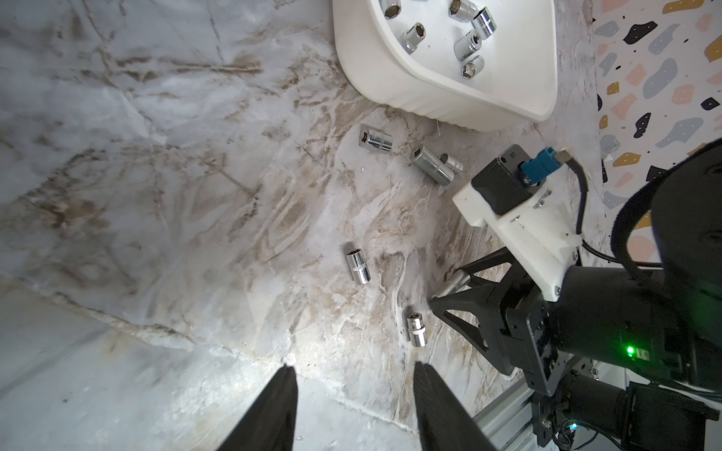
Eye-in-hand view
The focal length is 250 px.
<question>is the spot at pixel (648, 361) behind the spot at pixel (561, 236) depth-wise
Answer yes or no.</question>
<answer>No</answer>
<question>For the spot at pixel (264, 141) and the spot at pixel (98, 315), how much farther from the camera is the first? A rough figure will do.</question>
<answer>Close to 44 millimeters.</answer>
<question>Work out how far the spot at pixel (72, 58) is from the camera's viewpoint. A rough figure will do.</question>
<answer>Its depth is about 128 millimeters.</answer>
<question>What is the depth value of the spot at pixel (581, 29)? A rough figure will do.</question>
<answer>Its depth is about 466 millimeters.</answer>
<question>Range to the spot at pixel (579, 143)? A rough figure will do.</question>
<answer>454 millimeters, roughly.</answer>
